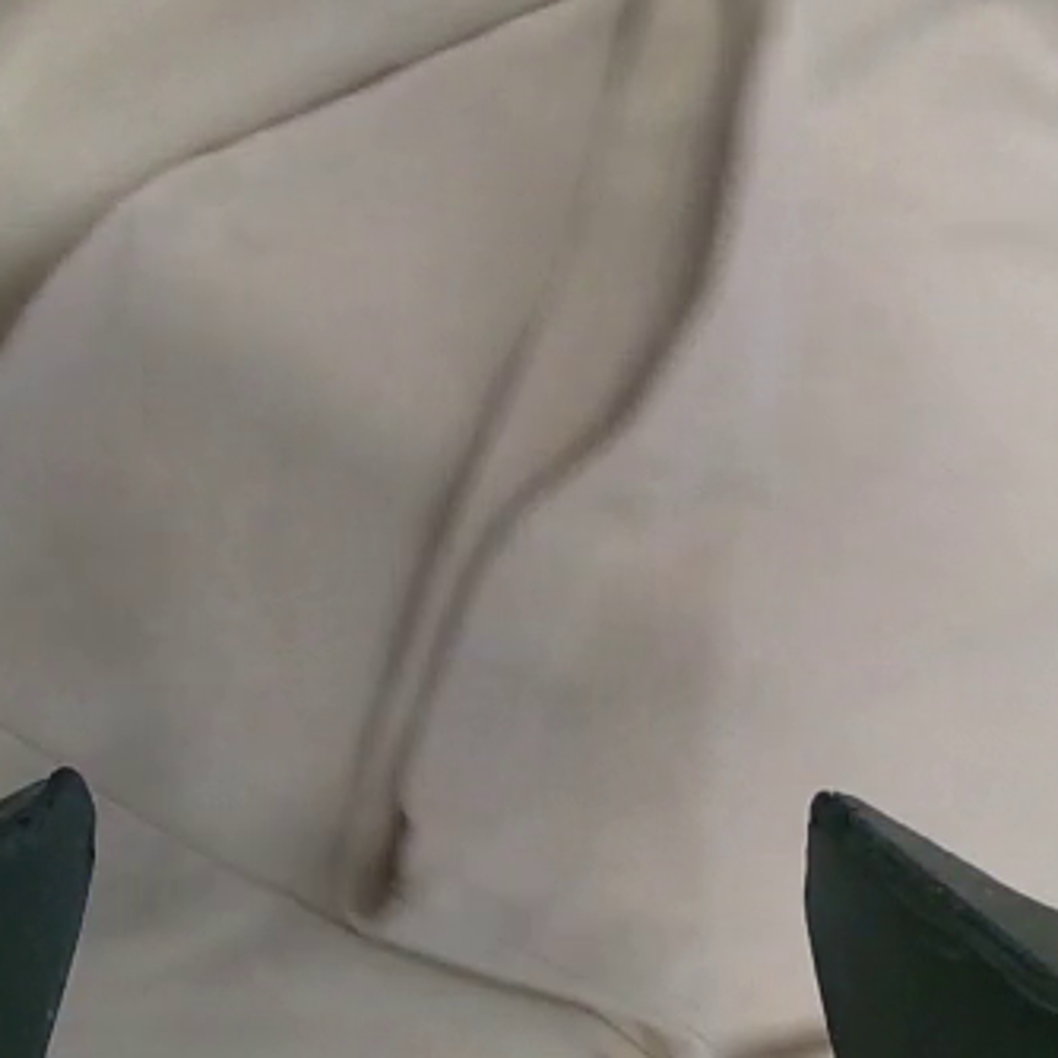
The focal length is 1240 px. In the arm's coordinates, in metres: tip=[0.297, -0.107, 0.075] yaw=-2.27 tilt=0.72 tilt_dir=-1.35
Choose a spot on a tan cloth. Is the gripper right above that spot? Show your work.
Tan cloth: pixel (894, 350)
Going straight down, the gripper lands at: (285, 669)
Offset right in the picture ≈ 0.118 m
Offset up in the picture ≈ 0.048 m
Picture right, in the arm's axes = (cos(yaw), sin(yaw)) = (cos(-2.27), sin(-2.27)) = (-0.644, -0.765)
Picture up, in the arm's axes = (-sin(yaw), cos(yaw)) = (0.765, -0.644)
Move = offset right × picture right + offset up × picture up = 0.118 × (-0.644, -0.765) + 0.048 × (0.765, -0.644) = (-0.039, -0.121) m
Target = tip + move = (0.297, -0.107) + (-0.039, -0.121) = (0.258, -0.228) m
Distance to move = √((-0.039)² + (-0.121)²) = 0.127 m
Lined up (within 0.02 m)? 0.127 ≥ 0.02, so no
